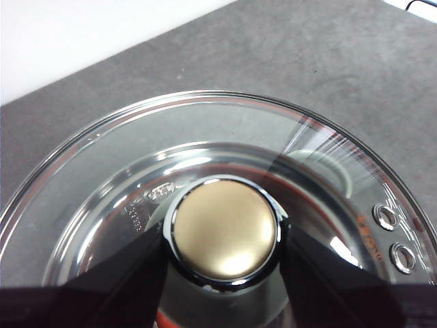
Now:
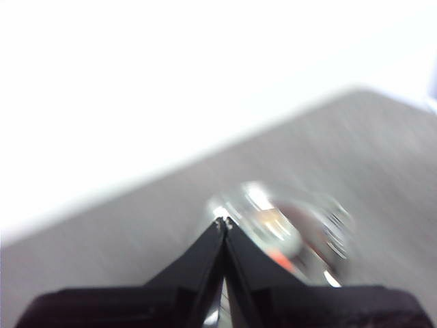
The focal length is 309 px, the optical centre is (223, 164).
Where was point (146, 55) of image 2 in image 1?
out of view
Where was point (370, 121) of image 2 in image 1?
[339, 36]
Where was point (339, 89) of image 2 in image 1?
out of view
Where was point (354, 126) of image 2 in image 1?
[320, 43]
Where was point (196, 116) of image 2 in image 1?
[81, 25]
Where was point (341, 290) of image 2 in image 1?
on the gripper
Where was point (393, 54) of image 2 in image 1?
out of view
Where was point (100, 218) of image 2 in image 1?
out of view
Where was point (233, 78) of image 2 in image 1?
out of view
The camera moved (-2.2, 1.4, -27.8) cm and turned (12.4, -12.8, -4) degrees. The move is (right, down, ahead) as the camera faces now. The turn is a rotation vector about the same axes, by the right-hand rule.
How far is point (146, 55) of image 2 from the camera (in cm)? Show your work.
In image 1: out of view, so can't triangulate
Estimated depth ≈ 68.5 cm
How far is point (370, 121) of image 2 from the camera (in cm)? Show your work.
In image 1: (339, 36)
Lens distortion: small
Corrected for the turn = (339, 36) rotated by (-12.4, 12.8, 4) degrees = (423, 110)
Parallax in x = 423 - 370 = 53 px
Pixels from centre = 423 - 223 = 200 px
Depth = (focal length × move right - pixels from centre × move ahead) / parallax = (309 × (-2.2) - 200 × (-27.8)) / 53 = (-679.8 - (-5560)) / 53 = 4880.2 / 53 = 92.1 cm
